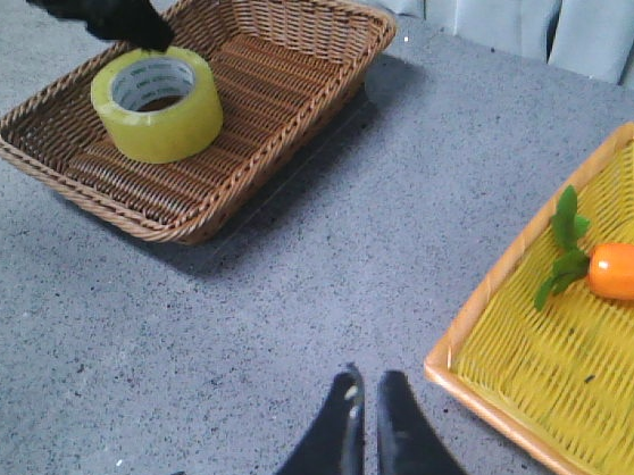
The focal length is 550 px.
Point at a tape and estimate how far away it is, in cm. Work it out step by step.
Pixel: (167, 114)
Endpoints: (103, 123), (215, 86)
Size in the image = √((215 − 103)² + (123 − 86)²) = 118 px
Real size ≈ 10.6 cm
Distance = focal length × real size / size in the image = 550 × 10.6 / 118 = 49.4 cm
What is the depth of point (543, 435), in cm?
32.3
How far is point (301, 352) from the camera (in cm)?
41.9
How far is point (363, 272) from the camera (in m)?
0.461
